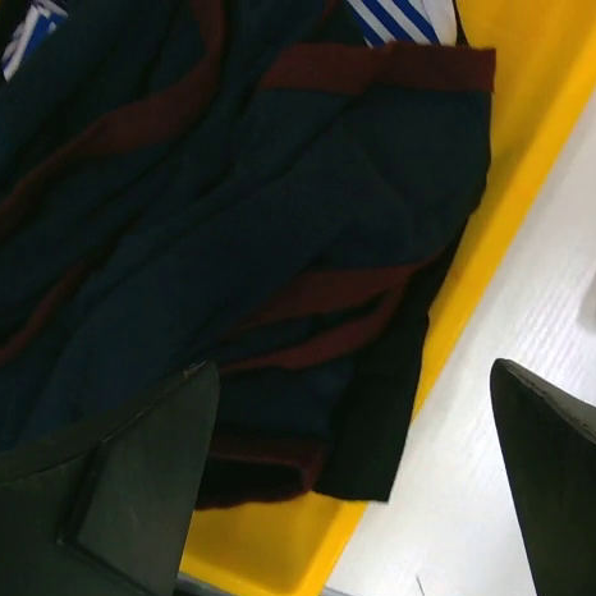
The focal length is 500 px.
Please say whether the striped garment at <426, 22> appears left or right of the yellow bin at <270, 555> in the photo.
1) left
2) right
2) right
Down or up in the picture: which way must the striped garment at <426, 22> go to end up at the yellow bin at <270, 555>?
1) down
2) up
1) down
